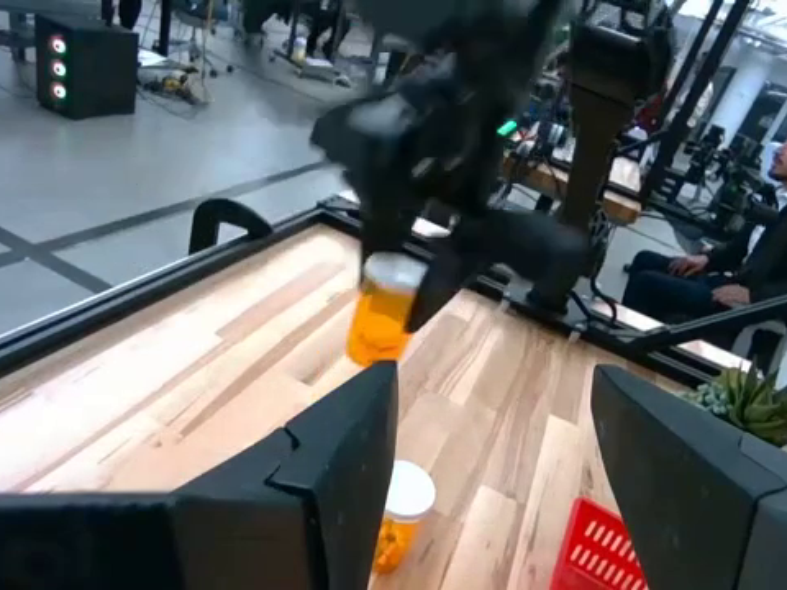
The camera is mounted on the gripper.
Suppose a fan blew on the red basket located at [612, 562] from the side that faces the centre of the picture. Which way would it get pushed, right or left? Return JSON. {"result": "right"}
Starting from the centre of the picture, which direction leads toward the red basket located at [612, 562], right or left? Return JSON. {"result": "right"}
